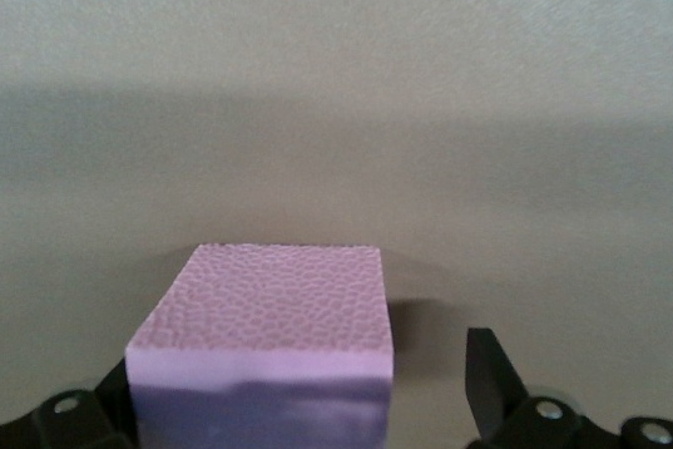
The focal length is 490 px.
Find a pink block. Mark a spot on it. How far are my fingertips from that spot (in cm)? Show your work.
Where the fingertips would meet: at (324, 352), depth: about 16.4 cm
Pink block: at (260, 363), depth: about 10.6 cm
Ahead = object depth - fingertip depth = 10.6 - 16.4 = -5.8 cm
Right of the fingertips: about -1.0 cm
Down from the fingertips: about -2.0 cm
Total distance = sqrt(ahead^2 + right^2 + down^2) = sqrt((-5.8)^2 + (-1.0)^2 + (-2.0)^2) = 6.2 cm
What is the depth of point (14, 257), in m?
0.160
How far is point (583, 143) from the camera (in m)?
0.153
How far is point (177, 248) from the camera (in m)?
0.160
